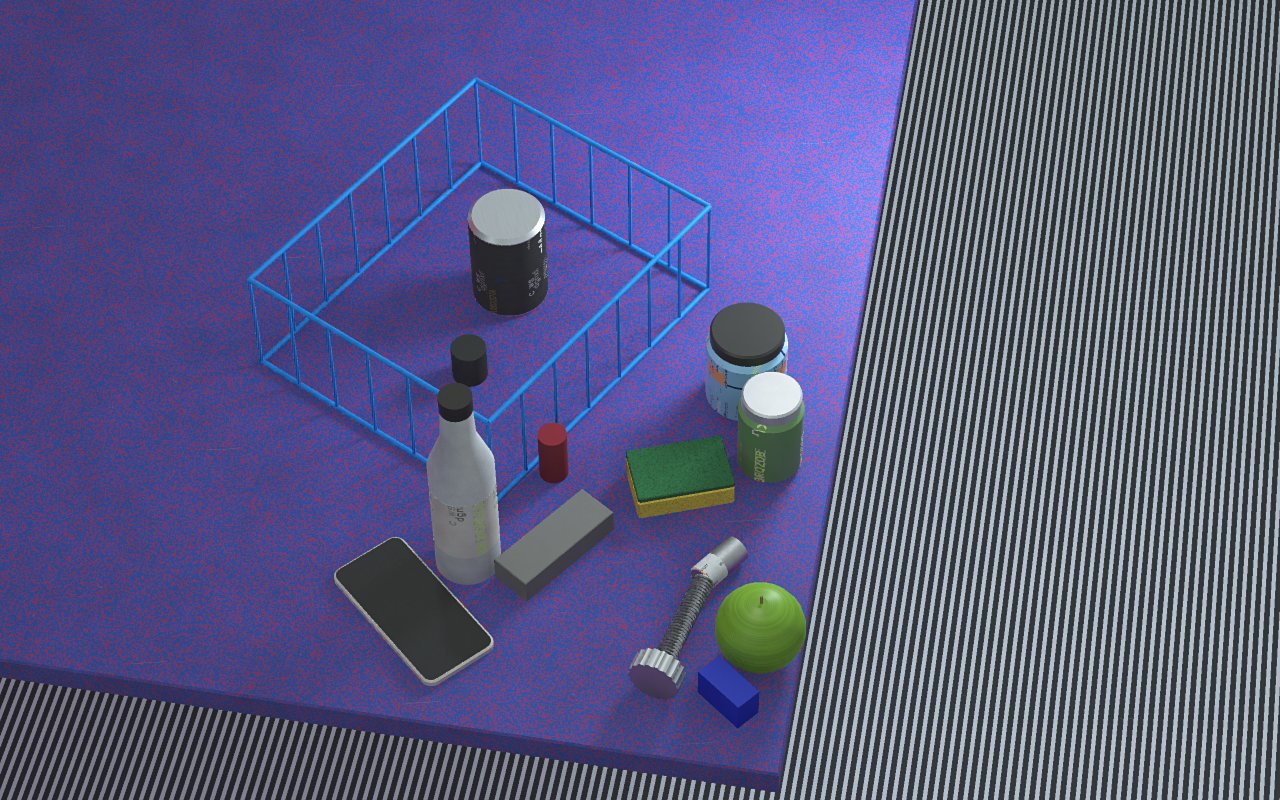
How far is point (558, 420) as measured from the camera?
2.824m

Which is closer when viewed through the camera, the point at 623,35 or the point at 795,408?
the point at 795,408

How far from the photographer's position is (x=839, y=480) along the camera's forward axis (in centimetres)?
378.9

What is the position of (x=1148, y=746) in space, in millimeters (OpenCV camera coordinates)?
(594, 405, 3532)

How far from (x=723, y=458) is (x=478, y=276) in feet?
1.038

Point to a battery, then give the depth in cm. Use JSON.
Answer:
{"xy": [721, 560], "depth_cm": 272.7}

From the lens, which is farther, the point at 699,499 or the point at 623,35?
the point at 623,35

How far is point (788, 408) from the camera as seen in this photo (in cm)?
274.5

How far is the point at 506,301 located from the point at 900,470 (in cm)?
100.0

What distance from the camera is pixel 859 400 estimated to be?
3872 millimetres

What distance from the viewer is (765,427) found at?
275.2 cm

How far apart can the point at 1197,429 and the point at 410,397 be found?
4.618 ft

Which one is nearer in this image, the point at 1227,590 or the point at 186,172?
the point at 186,172

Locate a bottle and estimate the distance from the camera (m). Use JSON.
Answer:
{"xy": [462, 492], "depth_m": 2.639}

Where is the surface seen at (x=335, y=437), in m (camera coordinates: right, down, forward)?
(-0.288, 0.035, 2.854)

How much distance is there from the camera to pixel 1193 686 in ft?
11.764

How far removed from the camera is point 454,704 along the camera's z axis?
265.9 centimetres

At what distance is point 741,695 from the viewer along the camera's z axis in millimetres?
2624

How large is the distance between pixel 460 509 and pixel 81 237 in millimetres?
600
